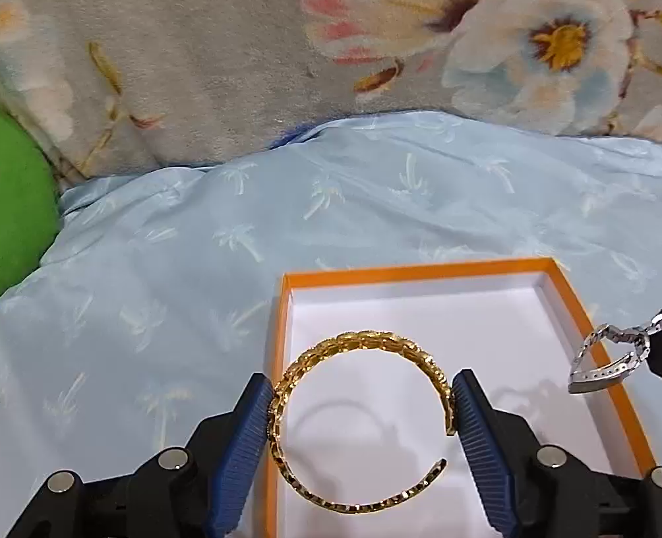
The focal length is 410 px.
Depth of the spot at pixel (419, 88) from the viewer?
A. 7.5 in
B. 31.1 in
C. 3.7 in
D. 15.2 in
D. 15.2 in
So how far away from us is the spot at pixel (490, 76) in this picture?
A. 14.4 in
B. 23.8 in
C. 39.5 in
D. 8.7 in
A. 14.4 in
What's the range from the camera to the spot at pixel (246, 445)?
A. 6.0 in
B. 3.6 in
B. 3.6 in
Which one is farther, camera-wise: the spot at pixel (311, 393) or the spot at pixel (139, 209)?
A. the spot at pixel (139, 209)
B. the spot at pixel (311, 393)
A. the spot at pixel (139, 209)
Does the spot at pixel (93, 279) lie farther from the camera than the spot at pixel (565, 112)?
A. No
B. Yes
A. No
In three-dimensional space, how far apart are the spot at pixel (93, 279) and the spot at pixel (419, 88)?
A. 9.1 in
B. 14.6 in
B. 14.6 in
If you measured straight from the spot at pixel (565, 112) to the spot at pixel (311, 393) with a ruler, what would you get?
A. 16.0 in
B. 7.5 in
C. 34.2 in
A. 16.0 in
